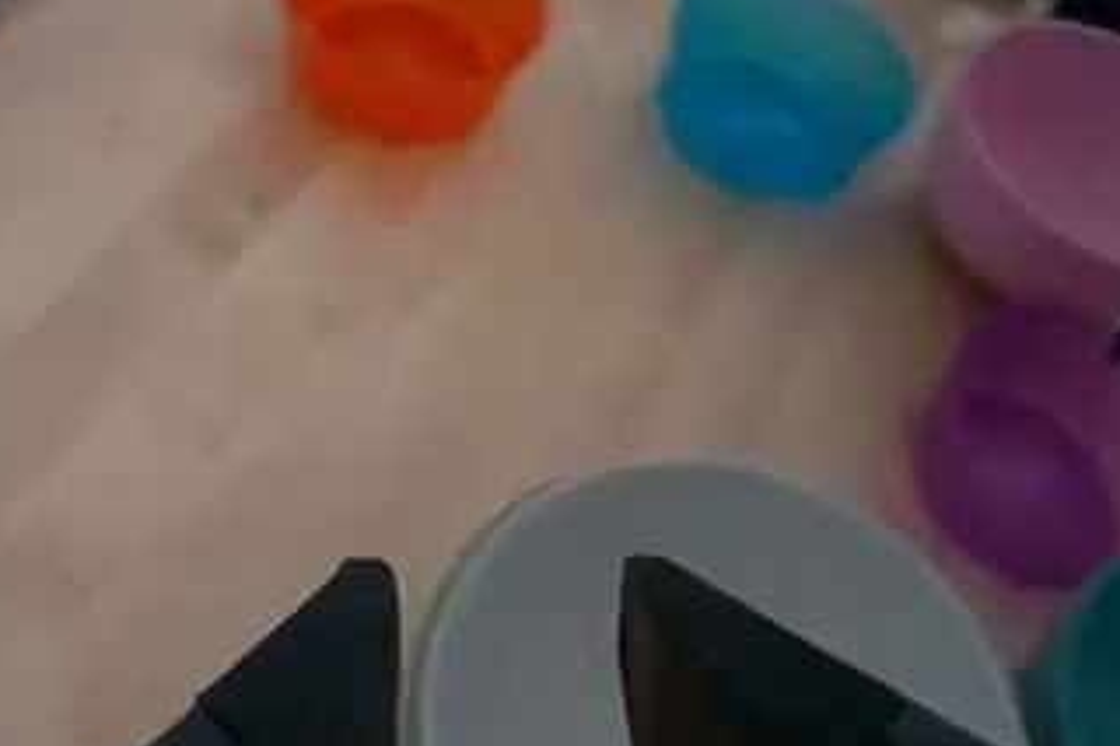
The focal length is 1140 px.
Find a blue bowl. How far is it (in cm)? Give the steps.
Pixel: (785, 82)
Edges: (670, 61), (909, 115)
Size in pixels = sqrt((909 - 670)^2 + (115 - 61)^2) = 245 px
Real size: about 11.4 cm
Depth = focal length * real size / size in pixels = 1140 * 11.4 / 245 = 53.0 cm
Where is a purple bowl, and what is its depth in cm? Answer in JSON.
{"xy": [1065, 450], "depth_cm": 48.3}
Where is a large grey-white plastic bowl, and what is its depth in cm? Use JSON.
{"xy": [523, 716], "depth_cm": 34.8}
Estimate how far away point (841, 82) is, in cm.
53.8
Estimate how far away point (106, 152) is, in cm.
47.4
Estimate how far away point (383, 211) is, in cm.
48.5
